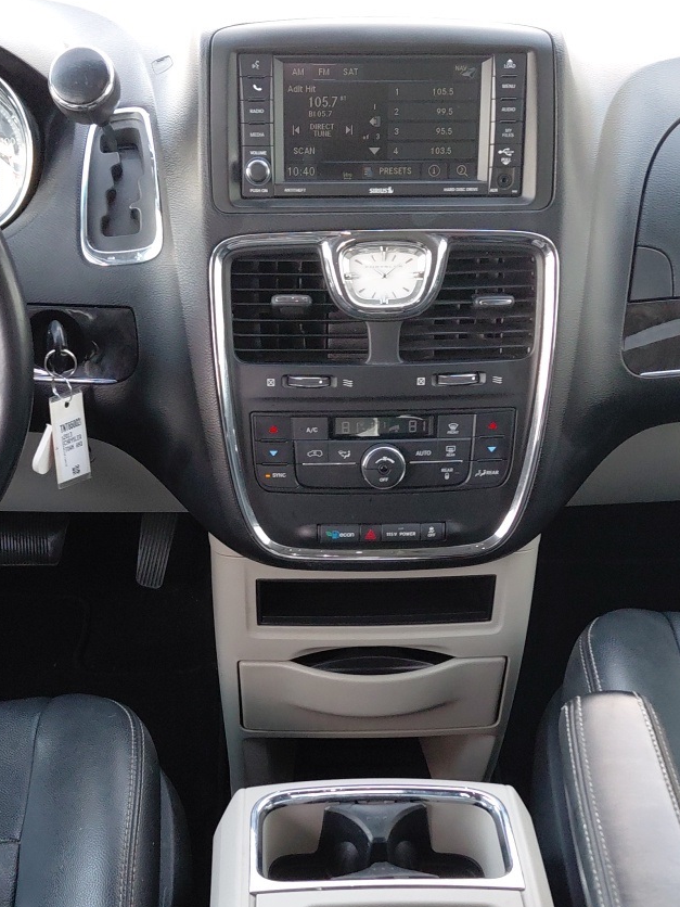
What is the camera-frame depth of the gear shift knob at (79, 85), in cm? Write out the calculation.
Edge pixels: (83, 46), (83, 123)
Actual span parallel to the image plane ≈ 5.2 cm
Span in the image = 123 - 46 = 77 px
Focal length ≈ 1250 px
Depth = focal length * actual span / span in the image = 1250 * 5.2 / 77 = 84.4 cm
